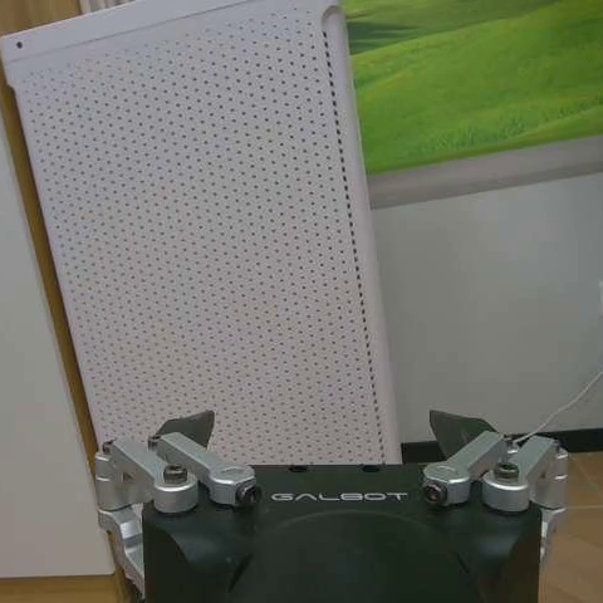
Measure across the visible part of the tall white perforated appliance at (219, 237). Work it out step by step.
Actual span ≈ 54.1 cm
Opposite edges: (54, 259), (370, 217)
Span in pixels = √((370 - 54)² + (259 - 217)²) = 319 px
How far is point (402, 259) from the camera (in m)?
1.24
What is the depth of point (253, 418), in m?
0.85
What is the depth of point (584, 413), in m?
1.24
